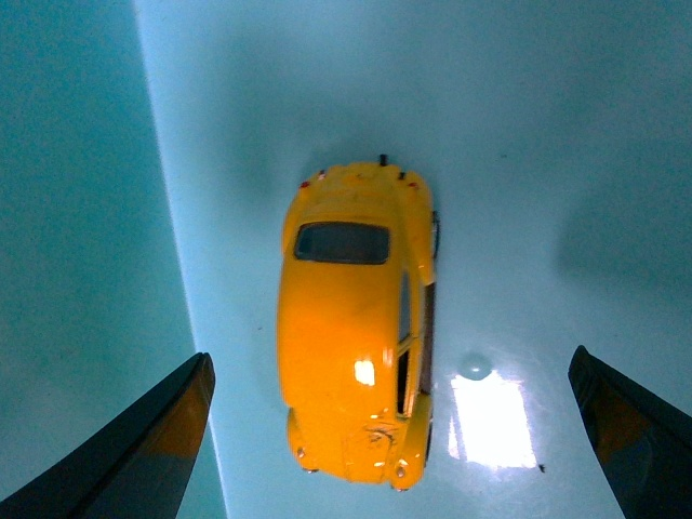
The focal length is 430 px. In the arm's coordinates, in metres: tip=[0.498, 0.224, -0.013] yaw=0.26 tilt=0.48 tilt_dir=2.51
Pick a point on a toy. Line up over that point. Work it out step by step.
Toy: pixel (356, 318)
Spot straight below the gripper: (383, 356)
Error right in the image ~ -0.007 m
Error up in the image ~ 0.009 m
Image right, in the arm's axes = (cos(yaw), sin(yaw)) = (cos(0.26), sin(0.26)) = (0.966, 0.257)
Image up, in the arm's axes = (-sin(yaw), cos(yaw)) = (-0.257, 0.966)
Move = error right * image right + error up * image up = -0.007 * (0.966, 0.257) + 0.009 * (-0.257, 0.966) = (-0.009, 0.007) m
Target = tip + move = (0.498, 0.224) + (-0.009, 0.007) = (0.489, 0.231) m
Length of the move = sqrt((-0.009)**2 + 0.007**2) = 0.011 m
Lined up before the move (within 0.02 m)? 0.011 < 0.02, so yes
